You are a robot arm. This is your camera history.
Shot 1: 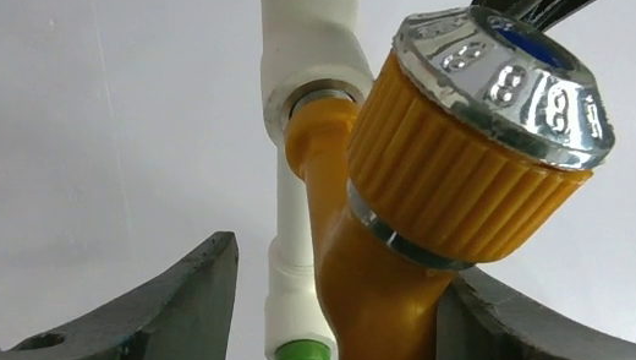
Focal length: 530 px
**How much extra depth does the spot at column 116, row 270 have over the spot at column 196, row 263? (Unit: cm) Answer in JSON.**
{"answer_cm": 46.5}

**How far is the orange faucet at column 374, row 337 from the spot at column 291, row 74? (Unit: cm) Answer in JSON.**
{"answer_cm": 9.6}

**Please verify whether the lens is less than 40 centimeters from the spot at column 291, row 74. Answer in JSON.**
{"answer": true}

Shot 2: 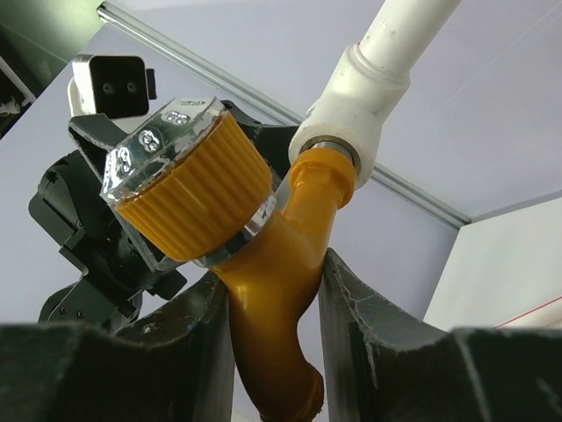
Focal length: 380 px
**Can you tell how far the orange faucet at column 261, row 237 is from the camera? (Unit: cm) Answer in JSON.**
{"answer_cm": 9.9}

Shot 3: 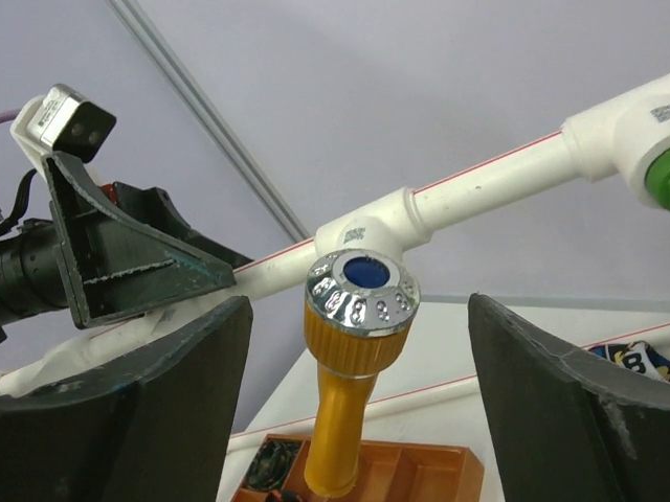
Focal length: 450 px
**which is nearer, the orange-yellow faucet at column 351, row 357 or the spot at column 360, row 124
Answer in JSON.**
{"answer": "orange-yellow faucet at column 351, row 357"}

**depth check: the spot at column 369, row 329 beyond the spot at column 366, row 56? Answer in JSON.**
{"answer": false}

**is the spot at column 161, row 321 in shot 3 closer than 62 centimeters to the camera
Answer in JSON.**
{"answer": true}

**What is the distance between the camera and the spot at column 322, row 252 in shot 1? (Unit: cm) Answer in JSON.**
{"answer_cm": 11.2}

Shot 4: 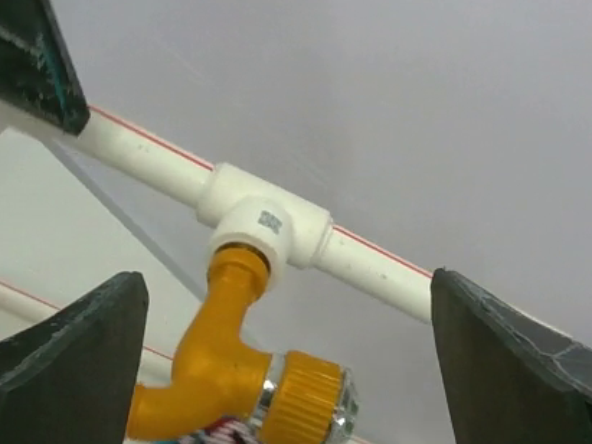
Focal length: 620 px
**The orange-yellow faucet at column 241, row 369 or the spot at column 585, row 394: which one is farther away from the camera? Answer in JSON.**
{"answer": "orange-yellow faucet at column 241, row 369"}

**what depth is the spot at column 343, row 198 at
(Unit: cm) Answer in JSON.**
{"answer_cm": 68.0}

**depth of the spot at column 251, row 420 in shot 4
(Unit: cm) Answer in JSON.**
{"answer_cm": 23.2}

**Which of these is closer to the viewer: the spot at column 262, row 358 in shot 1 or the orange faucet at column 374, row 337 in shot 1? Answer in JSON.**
{"answer": "orange faucet at column 374, row 337 in shot 1"}

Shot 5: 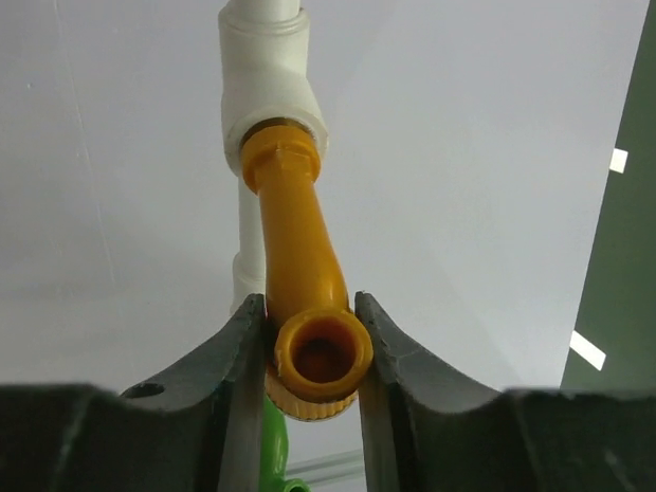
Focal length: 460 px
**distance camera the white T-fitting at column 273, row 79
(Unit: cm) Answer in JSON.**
{"answer_cm": 16.2}

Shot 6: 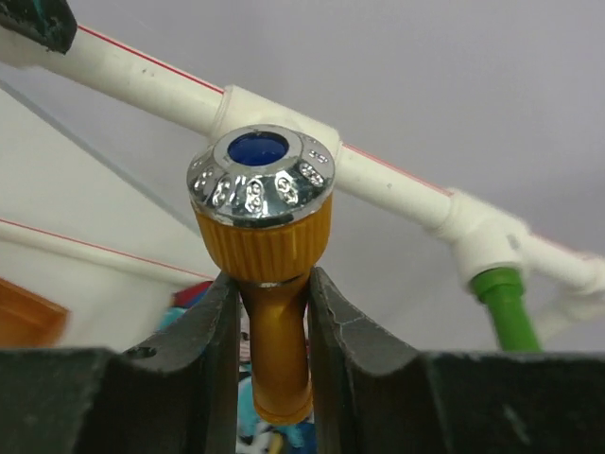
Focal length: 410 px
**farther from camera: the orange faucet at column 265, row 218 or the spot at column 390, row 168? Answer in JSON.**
{"answer": "spot at column 390, row 168"}

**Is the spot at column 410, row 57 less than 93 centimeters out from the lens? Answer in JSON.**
{"answer": true}

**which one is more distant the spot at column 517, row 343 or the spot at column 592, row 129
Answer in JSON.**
{"answer": "spot at column 592, row 129"}

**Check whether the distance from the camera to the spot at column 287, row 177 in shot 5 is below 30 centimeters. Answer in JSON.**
{"answer": true}

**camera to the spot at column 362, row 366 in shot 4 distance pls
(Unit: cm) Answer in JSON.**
{"answer_cm": 72.4}

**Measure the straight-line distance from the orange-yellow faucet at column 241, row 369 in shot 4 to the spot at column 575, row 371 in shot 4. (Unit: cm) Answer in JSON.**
{"answer_cm": 16.3}

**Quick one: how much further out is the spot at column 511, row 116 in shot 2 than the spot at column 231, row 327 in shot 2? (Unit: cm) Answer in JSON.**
{"answer_cm": 44.0}

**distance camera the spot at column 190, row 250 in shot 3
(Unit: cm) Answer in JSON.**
{"answer_cm": 26.5}

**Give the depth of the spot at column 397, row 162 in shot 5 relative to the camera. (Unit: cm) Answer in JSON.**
{"answer_cm": 58.7}

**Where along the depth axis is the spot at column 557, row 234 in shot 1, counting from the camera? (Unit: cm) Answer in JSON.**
{"answer_cm": 68.0}

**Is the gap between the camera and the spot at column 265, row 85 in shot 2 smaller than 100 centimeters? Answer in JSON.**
{"answer": true}

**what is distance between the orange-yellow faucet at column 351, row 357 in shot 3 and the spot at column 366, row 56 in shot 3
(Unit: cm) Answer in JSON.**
{"answer_cm": 53.7}

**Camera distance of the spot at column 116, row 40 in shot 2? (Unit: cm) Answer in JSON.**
{"answer_cm": 80.5}

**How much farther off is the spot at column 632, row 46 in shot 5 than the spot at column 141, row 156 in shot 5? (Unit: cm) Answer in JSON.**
{"answer_cm": 13.7}

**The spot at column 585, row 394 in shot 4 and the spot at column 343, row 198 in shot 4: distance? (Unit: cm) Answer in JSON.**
{"answer_cm": 60.5}

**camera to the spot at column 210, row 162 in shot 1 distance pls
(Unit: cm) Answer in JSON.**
{"answer_cm": 55.8}

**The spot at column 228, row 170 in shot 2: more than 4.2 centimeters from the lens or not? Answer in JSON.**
{"answer": true}

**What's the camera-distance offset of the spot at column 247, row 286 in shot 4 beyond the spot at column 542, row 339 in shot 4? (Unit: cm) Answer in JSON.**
{"answer_cm": 17.2}

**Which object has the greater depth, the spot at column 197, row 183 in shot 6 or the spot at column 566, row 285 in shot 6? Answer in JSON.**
{"answer": "spot at column 566, row 285 in shot 6"}

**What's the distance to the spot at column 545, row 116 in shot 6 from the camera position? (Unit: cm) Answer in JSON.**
{"answer_cm": 46.1}

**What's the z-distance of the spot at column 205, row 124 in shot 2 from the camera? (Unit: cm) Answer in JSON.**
{"answer_cm": 8.7}

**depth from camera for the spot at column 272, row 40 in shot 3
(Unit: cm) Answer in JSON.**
{"answer_cm": 67.2}

